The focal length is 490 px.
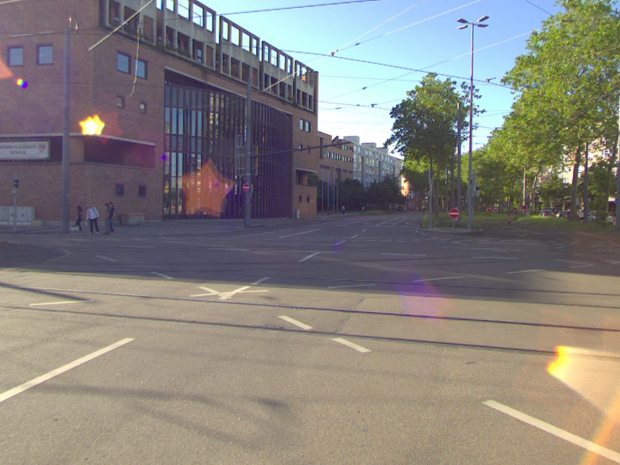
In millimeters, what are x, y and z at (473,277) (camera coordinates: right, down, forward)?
(3470, 926, 10944)

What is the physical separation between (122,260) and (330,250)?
6.97 m

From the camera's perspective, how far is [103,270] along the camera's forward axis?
10.8 meters

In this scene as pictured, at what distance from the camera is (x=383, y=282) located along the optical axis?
33.1 feet

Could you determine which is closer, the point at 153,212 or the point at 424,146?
the point at 153,212

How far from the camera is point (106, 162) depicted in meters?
35.5

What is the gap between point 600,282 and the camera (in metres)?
10.6

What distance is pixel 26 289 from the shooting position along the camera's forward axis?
811 centimetres

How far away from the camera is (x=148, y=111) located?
39.2m

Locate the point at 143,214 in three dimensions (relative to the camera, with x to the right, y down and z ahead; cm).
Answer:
(-1359, -143, 3931)

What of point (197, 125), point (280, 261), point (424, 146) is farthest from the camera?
point (424, 146)

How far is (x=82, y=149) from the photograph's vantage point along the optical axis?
3526 centimetres

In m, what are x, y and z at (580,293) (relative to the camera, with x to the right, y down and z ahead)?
(4.78, 1.02, 9.25)

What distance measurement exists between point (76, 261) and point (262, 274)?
5226 millimetres

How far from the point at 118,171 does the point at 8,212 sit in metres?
8.48

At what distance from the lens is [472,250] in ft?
58.2

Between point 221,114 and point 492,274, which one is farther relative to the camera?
point 221,114

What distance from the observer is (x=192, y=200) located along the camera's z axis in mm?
48754

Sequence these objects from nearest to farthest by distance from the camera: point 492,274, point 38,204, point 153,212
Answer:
point 492,274
point 38,204
point 153,212

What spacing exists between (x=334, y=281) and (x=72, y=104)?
31518 mm

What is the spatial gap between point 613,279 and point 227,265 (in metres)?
8.50

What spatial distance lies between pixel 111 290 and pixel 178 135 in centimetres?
3610

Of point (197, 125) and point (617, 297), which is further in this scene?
point (197, 125)
